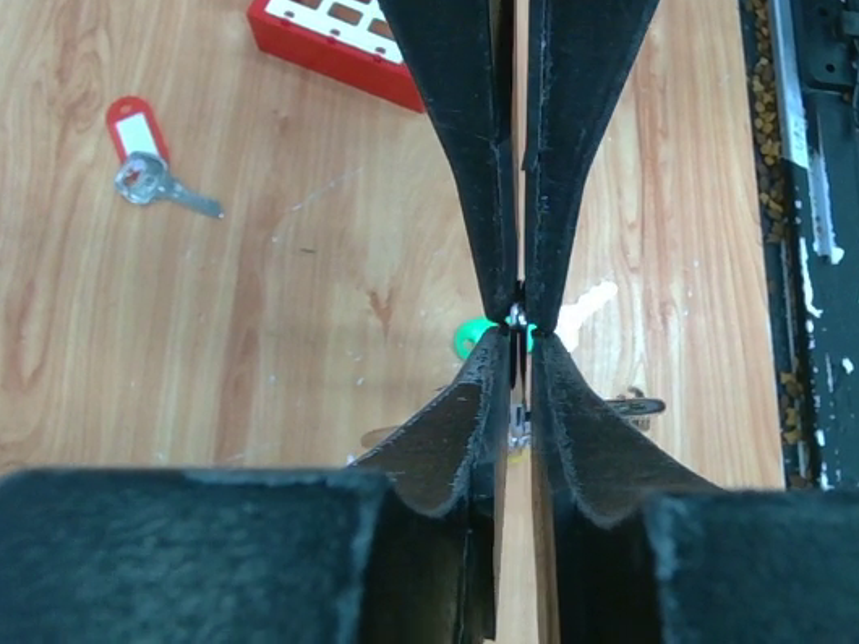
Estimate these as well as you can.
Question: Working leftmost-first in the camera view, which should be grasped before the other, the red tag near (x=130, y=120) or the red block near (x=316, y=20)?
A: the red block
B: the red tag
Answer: B

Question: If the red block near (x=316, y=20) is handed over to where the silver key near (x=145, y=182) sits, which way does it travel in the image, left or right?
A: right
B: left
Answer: B

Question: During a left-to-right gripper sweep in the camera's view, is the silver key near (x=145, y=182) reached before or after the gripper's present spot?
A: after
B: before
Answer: B

